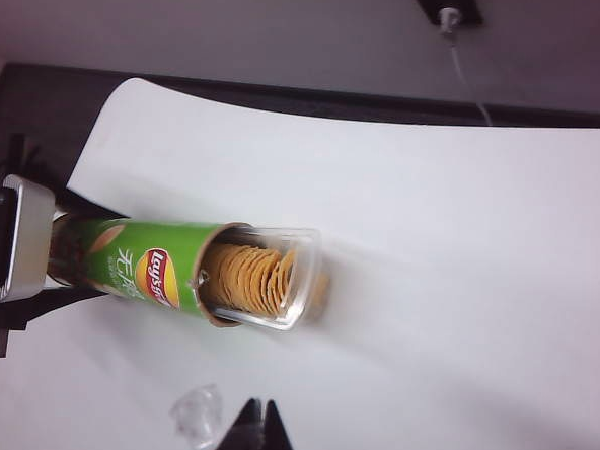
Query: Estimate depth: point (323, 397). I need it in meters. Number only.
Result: 0.284
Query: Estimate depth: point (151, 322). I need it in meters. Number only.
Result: 0.401
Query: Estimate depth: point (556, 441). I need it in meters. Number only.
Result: 0.209
